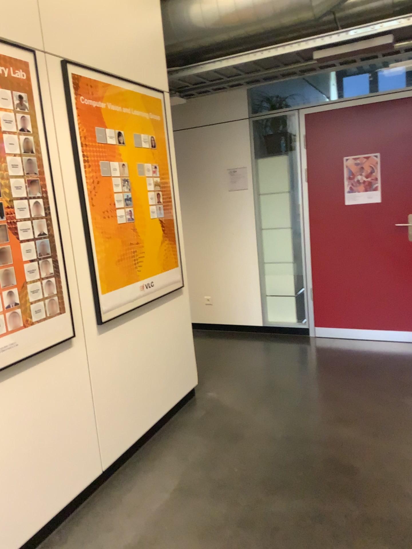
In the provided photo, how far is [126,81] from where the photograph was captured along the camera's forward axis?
8.45ft

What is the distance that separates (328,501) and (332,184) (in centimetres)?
281

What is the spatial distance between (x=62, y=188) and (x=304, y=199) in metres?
2.71

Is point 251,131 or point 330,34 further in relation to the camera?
point 251,131

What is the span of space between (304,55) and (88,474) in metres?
2.83

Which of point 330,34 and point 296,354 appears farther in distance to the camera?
point 296,354

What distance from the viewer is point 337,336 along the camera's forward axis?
14.1 feet

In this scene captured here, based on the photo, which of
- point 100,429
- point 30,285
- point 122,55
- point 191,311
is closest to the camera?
point 30,285

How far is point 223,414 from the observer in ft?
10.00

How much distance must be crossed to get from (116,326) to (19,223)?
84 centimetres

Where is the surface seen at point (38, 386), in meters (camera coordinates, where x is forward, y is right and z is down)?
(1.98, -0.73, 0.51)

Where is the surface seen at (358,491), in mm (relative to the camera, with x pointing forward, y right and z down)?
(2166, 731, 1063)

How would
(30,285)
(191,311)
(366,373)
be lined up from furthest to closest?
(191,311) → (366,373) → (30,285)

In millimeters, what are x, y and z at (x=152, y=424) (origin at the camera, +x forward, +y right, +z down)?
(2844, -330, 979)

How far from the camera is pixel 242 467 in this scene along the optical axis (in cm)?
244

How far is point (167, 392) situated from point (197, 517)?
991 millimetres

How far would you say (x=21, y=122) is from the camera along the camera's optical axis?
188 cm

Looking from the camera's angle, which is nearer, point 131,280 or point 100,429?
point 100,429

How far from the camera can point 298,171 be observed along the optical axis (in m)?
4.31

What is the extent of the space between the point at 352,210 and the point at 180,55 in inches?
78.1

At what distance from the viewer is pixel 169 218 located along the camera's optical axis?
3014 mm

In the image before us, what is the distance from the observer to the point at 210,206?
15.5 feet

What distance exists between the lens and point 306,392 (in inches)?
128
